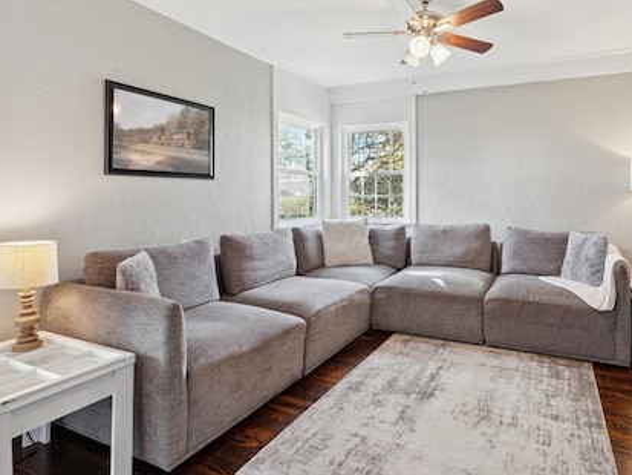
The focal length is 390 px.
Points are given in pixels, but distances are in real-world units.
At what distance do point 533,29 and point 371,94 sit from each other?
2064mm

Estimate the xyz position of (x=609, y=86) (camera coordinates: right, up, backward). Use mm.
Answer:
(2818, 1442, -3160)

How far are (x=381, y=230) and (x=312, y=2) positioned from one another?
94.0 inches

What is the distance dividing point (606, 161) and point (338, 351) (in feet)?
10.0

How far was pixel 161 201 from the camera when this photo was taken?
3027mm

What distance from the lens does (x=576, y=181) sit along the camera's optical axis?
3.42 metres

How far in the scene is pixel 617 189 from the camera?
10.6 feet

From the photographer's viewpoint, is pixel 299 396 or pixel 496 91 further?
pixel 496 91

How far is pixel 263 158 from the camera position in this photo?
3919 mm

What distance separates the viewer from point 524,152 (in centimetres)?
367

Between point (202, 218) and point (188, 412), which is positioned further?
point (202, 218)

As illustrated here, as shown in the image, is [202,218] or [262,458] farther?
[202,218]

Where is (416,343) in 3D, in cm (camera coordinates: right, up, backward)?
(84, -85, -311)

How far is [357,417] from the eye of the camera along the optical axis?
219 centimetres

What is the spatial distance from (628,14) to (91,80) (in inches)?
145

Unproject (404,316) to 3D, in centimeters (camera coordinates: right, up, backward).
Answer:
(79, -66, -329)

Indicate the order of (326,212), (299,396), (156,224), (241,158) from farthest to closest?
1. (326,212)
2. (241,158)
3. (156,224)
4. (299,396)

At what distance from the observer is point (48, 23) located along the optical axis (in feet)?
7.55

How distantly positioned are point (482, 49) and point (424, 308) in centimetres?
205

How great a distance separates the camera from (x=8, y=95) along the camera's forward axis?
220cm

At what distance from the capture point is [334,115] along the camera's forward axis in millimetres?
4843

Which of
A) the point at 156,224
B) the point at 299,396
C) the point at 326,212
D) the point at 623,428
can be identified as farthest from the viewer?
the point at 326,212

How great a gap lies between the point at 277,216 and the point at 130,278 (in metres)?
2.02
